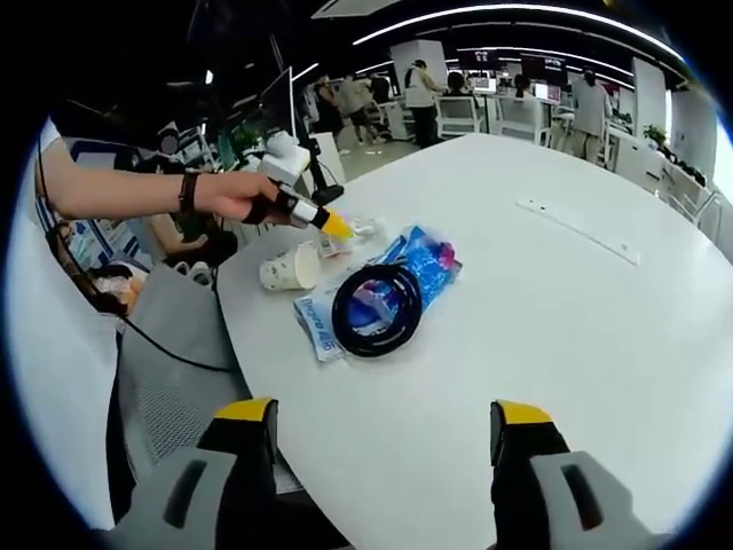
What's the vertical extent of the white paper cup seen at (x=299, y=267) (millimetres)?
65 mm

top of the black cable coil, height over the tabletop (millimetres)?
54 mm

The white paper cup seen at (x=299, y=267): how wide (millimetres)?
59 mm

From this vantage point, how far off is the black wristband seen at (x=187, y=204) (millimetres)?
245 mm

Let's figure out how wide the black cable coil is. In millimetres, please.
104 mm

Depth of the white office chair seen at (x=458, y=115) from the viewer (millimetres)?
2143 mm

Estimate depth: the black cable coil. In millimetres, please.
259 mm

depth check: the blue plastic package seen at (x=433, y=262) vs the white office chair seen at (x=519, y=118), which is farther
The white office chair

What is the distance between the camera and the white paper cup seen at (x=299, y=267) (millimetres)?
343 mm

